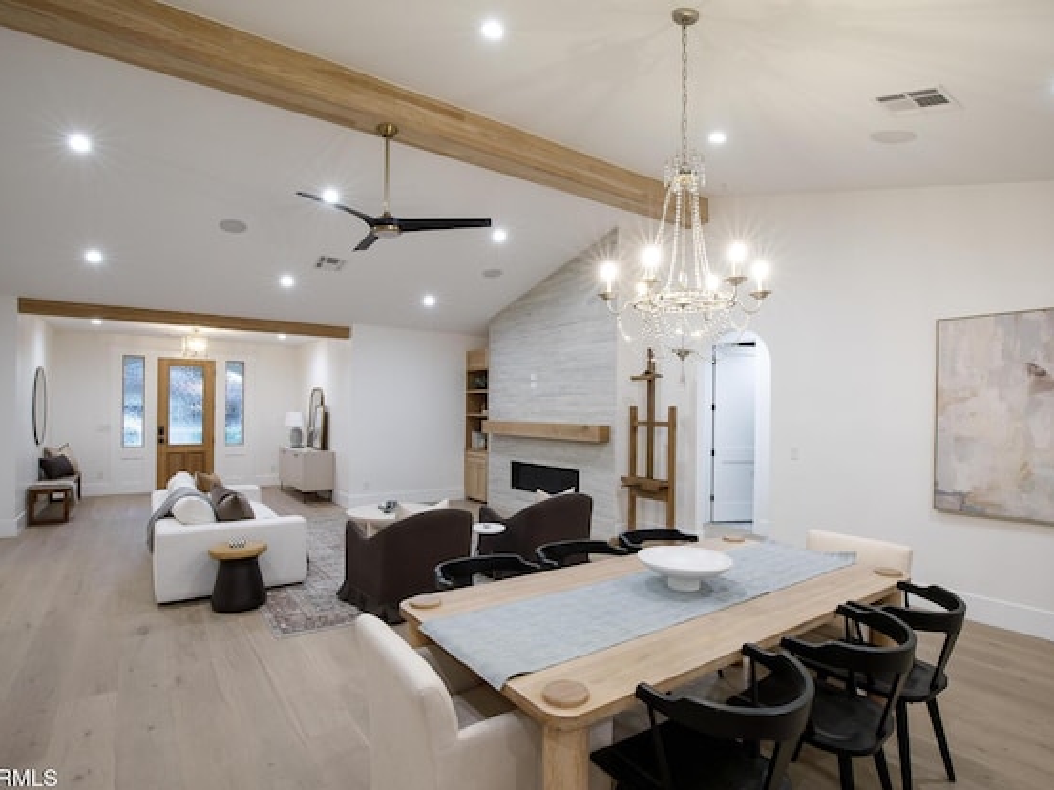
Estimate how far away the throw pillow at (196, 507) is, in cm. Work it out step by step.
Edges: (171, 512), (213, 508)
Real size ≈ 32.1 cm
Size in pixels = sqrt((213 - 171)^2 + (512 - 508)^2) = 42 px
Focal length ≈ 570 px
Depth = focal length * real size / size in pixels = 570 * 32.1 / 42 = 435.6 cm
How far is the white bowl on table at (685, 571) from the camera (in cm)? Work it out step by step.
Edges: (640, 561), (733, 561)
Real size ≈ 37.4 cm
Size in pixels = 733 - 640 = 93 px
Depth = focal length * real size / size in pixels = 570 * 37.4 / 93 = 229.2 cm
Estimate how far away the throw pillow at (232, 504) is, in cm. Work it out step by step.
Edges: (211, 504), (251, 504)
Real size ≈ 31.9 cm
Size in pixels = 251 - 211 = 40 px
Depth = focal length * real size / size in pixels = 570 * 31.9 / 40 = 454.6 cm
